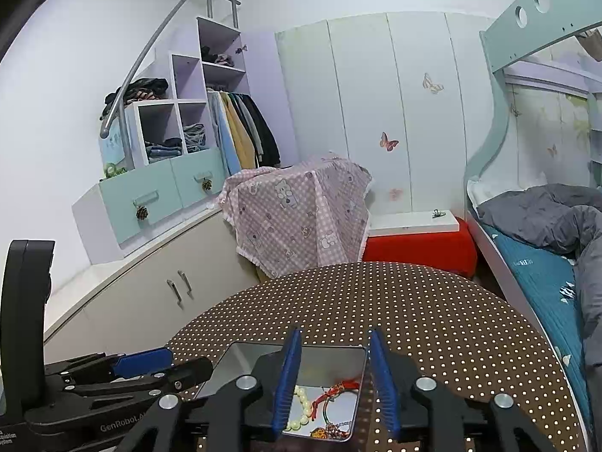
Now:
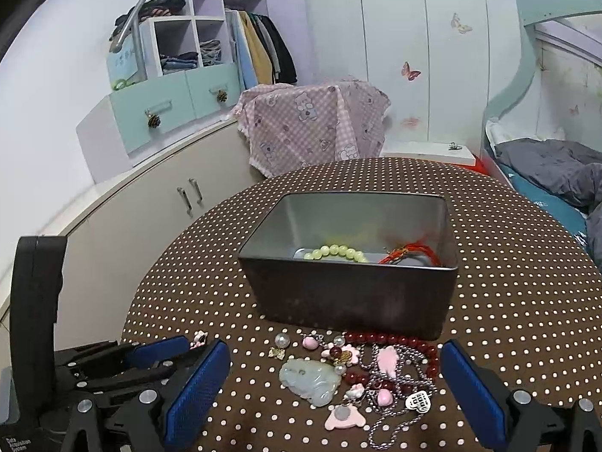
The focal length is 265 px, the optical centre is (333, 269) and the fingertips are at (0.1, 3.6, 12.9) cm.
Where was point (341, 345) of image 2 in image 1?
out of view
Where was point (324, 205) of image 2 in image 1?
[267, 351]
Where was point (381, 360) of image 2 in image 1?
out of view
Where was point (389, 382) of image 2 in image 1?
out of view
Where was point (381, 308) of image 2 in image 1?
[312, 448]
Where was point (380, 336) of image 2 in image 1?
out of view
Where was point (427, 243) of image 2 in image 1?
[358, 381]
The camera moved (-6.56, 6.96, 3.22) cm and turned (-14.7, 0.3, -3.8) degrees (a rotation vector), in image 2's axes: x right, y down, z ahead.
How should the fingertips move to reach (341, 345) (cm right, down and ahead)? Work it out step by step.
In image 1: out of view, so can't triangulate
Depth by eye ≈ 17.5 cm
Right of the camera ≈ 0.5 cm
Down from the camera ≈ 5.2 cm
Offset = (right, down, depth) - fingertips = (0.5, 5.2, 17.5) - (0.1, 3.6, 12.9) = (0.4, 1.6, 4.6) cm
Between the fingers? no
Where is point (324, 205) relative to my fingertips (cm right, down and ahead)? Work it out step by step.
In image 1: (267, 351)
Lens distortion: too large to triangulate
Depth by eye ≈ 23.1 cm
Right of the camera ≈ -0.9 cm
Down from the camera ≈ -5.7 cm
Offset = (right, down, depth) - fingertips = (-0.9, -5.7, 23.1) - (0.1, 3.6, 12.9) = (-1.0, -9.3, 10.2) cm
Between the fingers? no
